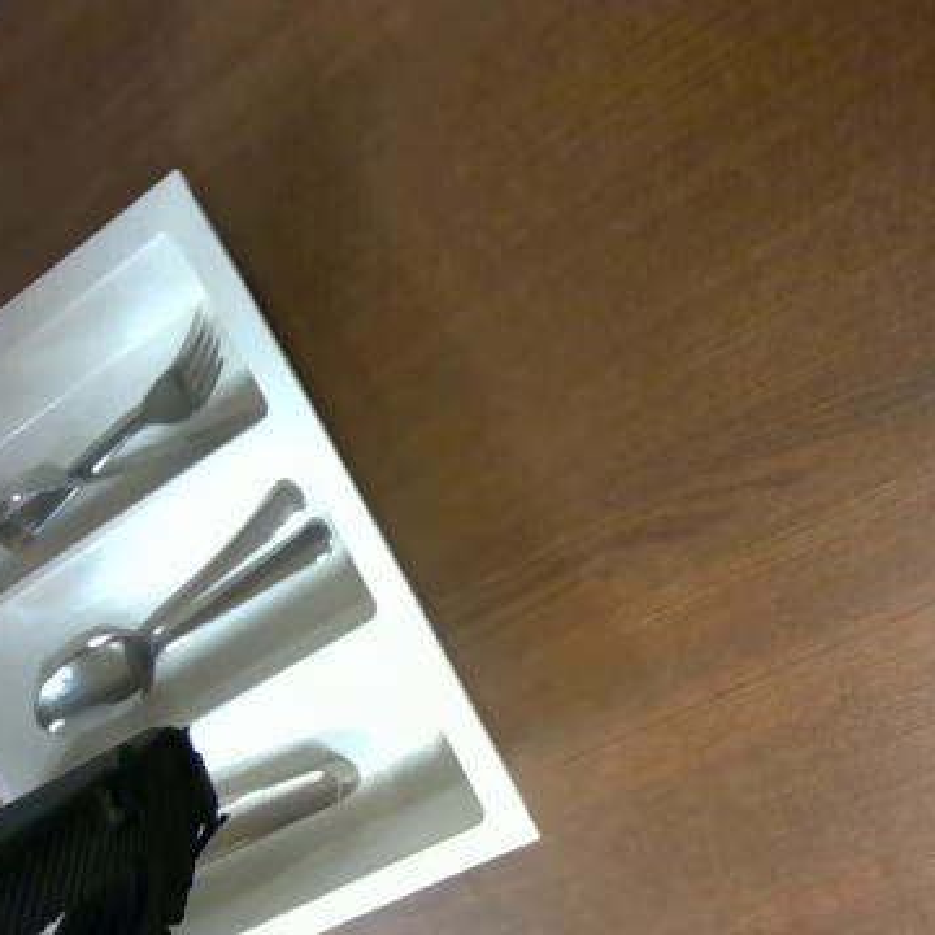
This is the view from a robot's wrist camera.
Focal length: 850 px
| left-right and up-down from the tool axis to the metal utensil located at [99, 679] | 26.4 centimeters to the left; 21.4 centimeters down |
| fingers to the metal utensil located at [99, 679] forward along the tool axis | 28.0 centimeters |
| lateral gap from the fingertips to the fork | 21.5 centimeters to the left |
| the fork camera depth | 42.9 centimeters |
